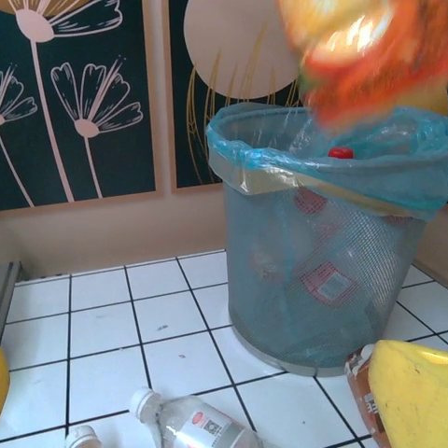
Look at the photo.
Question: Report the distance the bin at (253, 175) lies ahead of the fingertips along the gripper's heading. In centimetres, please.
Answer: ~26.9 cm

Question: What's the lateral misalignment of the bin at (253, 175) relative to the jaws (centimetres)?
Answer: right by 6.9 cm

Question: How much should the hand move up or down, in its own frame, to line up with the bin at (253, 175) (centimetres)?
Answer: down by 4.0 cm

